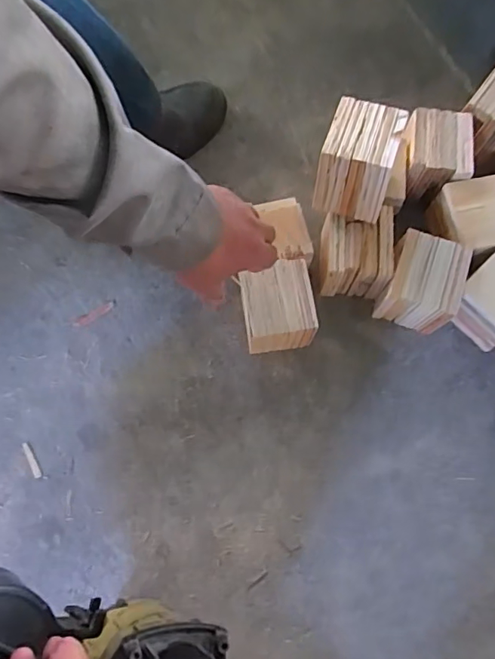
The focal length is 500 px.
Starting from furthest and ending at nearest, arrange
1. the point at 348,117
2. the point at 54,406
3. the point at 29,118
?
the point at 54,406, the point at 348,117, the point at 29,118

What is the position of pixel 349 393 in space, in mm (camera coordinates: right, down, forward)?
(134, 85, 658)

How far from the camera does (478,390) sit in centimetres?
66.0

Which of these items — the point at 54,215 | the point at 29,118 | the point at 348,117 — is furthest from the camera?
the point at 348,117

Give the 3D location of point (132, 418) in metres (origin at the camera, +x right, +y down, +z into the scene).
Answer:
(-0.146, 0.112, 0.635)

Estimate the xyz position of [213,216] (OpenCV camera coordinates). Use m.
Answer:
(-0.029, -0.097, 0.430)

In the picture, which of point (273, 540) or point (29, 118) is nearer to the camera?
point (29, 118)

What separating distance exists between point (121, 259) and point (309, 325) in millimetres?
296

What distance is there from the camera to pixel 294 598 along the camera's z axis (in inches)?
23.05

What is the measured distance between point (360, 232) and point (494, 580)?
0.447 meters

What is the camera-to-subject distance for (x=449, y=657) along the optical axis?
57.4 cm

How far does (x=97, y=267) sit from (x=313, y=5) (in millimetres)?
634

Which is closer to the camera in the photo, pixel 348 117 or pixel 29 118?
pixel 29 118

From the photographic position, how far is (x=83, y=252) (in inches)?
27.96

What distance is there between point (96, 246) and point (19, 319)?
14.4 centimetres

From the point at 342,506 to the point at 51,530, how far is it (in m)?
0.353

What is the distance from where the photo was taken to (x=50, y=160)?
1.027 ft

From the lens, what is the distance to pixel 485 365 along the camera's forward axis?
667mm

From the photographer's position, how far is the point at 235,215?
1.545 feet

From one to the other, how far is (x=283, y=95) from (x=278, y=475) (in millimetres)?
595

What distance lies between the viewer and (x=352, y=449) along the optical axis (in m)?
0.639

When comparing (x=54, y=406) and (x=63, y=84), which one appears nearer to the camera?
(x=63, y=84)

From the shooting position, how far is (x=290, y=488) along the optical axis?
0.624 meters
